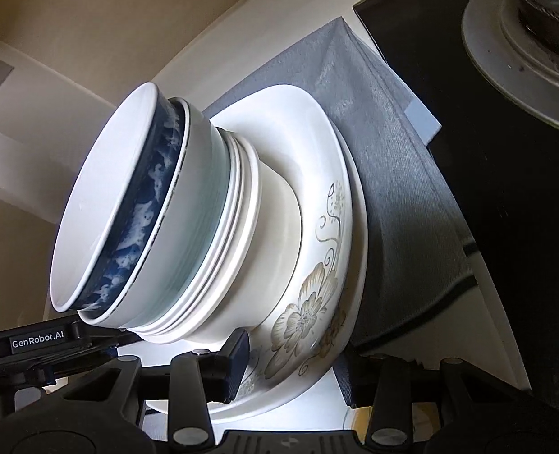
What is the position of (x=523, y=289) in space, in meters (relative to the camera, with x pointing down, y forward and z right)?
(0.024, 0.114, 0.103)

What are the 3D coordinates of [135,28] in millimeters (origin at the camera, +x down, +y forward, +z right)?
(-281, 383, -200)

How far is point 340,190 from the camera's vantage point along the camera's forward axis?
0.434 ft

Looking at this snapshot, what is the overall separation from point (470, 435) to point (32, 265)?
0.561m

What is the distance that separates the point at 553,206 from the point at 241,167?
13.9 centimetres

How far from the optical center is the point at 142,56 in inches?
16.66

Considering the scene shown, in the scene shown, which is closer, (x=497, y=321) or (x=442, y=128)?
(x=497, y=321)

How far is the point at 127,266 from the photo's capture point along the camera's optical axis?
0.349 ft

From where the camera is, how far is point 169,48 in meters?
0.420

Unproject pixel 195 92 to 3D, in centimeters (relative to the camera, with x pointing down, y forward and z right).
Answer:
(-19.3, 44.5, -12.0)

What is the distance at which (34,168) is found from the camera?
39.5 centimetres

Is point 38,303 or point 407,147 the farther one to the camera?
point 38,303

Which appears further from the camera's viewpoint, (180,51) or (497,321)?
(180,51)

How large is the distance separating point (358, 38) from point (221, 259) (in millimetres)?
239

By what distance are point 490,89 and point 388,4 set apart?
15.6 cm

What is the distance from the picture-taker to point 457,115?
168 millimetres

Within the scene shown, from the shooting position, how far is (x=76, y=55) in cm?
39.1

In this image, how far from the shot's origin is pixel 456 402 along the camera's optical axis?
61mm

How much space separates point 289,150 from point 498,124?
0.378 feet

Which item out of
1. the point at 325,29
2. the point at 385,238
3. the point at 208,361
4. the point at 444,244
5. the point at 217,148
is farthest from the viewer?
the point at 325,29

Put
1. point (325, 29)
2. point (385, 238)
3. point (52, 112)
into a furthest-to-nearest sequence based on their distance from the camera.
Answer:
point (52, 112) → point (325, 29) → point (385, 238)

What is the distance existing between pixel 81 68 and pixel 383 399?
0.554 metres

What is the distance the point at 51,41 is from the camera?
359 mm
